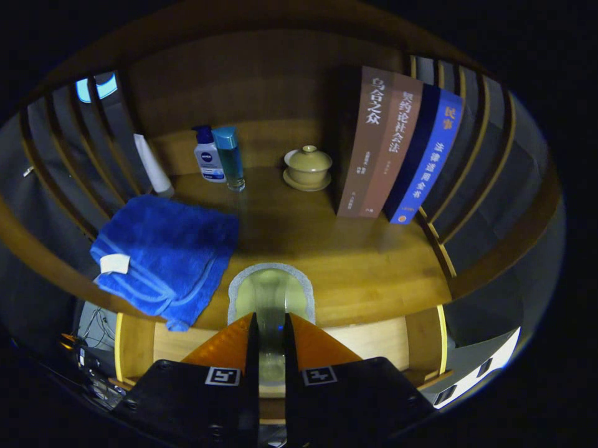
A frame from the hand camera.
Point to a lidded tea bowl, then give the depth in cm. [308, 167], 32.4 centimeters
Tell me the distance from the viewpoint to the countertop @ [355, 261]. (Unit: cm) Digits only. 27.5
Say the depth of the blue towel. (Unit: cm) Digits only. 19.7
